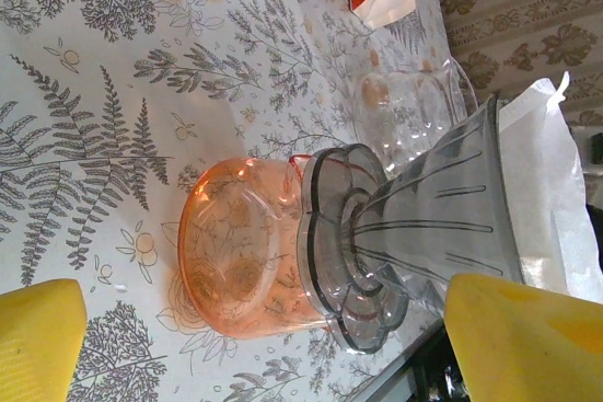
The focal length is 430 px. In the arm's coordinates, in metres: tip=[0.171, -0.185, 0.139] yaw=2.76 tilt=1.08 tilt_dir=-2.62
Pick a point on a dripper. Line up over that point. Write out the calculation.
Dripper: at (428, 205)
Going straight down, the gripper lands at: (29, 290)
Gap right in the image ≈ 0.076 m
Gap up in the image ≈ 0.027 m
Image right, in the arm's axes = (cos(yaw), sin(yaw)) = (cos(2.76), sin(2.76)) = (-0.928, 0.372)
Image up, in the arm's axes = (-sin(yaw), cos(yaw)) = (-0.372, -0.928)
Move = gap right × image right + gap up × image up = 0.076 × (-0.928, 0.372) + 0.027 × (-0.372, -0.928) = (-0.081, 0.003) m
New position = tip + move = (0.171, -0.185) + (-0.081, 0.003) = (0.090, -0.182) m
Length of the move = √((-0.081)² + 0.003²) = 0.081 m
Lined up before the move (within 0.02 m)? 0.081 ≥ 0.02, so no
